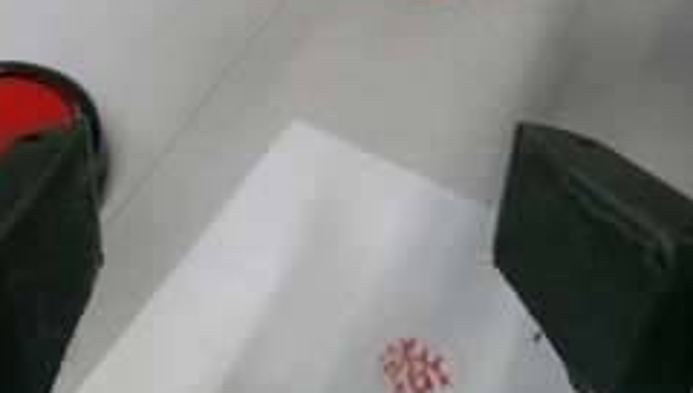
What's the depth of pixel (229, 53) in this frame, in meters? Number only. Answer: 0.211
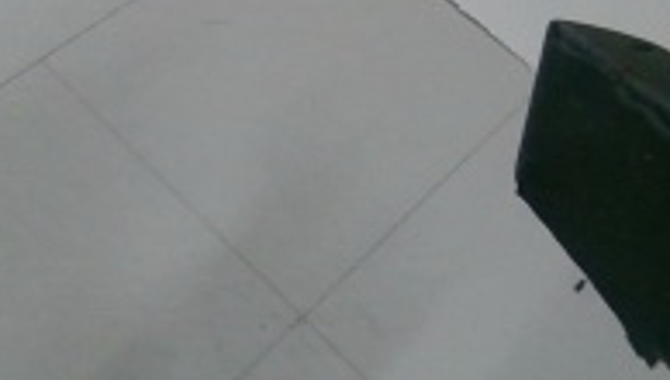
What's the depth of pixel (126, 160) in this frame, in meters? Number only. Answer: 0.172
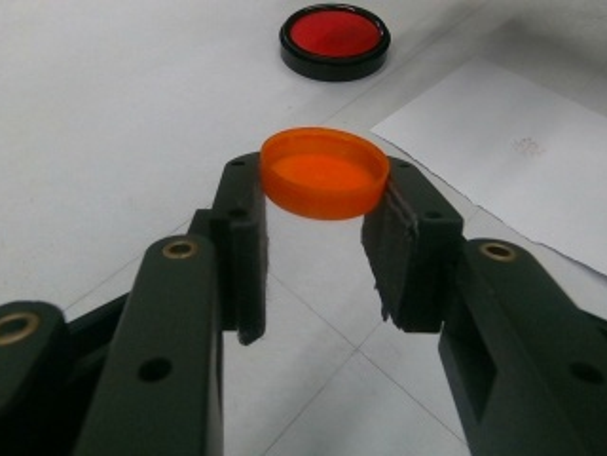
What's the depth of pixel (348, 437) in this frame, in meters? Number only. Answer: 0.137
